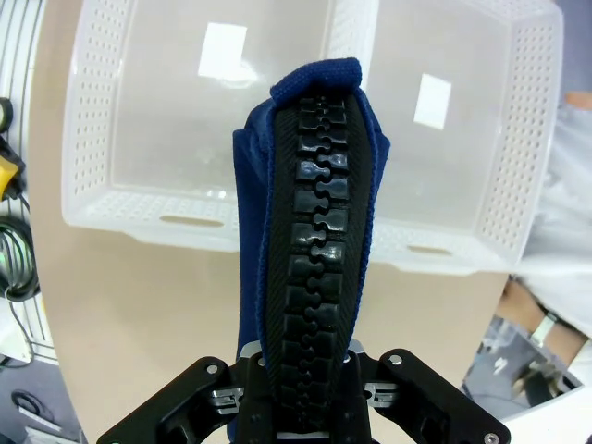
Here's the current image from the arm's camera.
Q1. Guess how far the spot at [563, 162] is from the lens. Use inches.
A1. 14.5 in or so.

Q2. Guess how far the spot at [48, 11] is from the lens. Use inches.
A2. 8.7 in or so.

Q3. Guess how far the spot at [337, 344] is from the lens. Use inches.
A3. 3.2 in or so.

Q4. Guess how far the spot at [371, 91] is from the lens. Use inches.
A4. 11.6 in or so.

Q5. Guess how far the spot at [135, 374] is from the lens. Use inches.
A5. 14.4 in or so.

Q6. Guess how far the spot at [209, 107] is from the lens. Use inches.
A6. 11.1 in or so.

